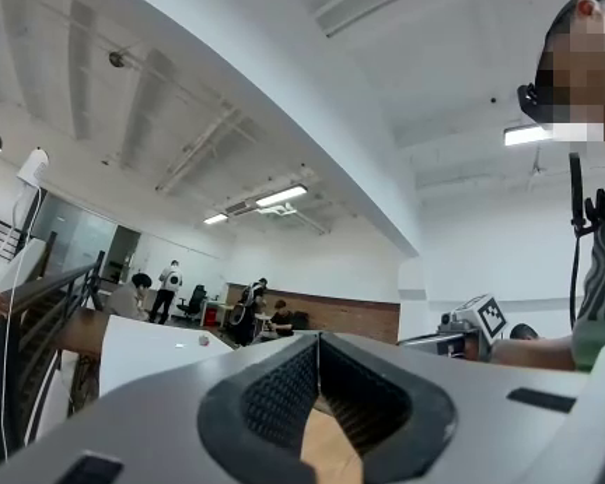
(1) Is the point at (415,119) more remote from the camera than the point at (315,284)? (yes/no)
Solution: No.
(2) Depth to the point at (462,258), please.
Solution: 2.55 meters.
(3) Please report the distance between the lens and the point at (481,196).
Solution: 2.53 meters.
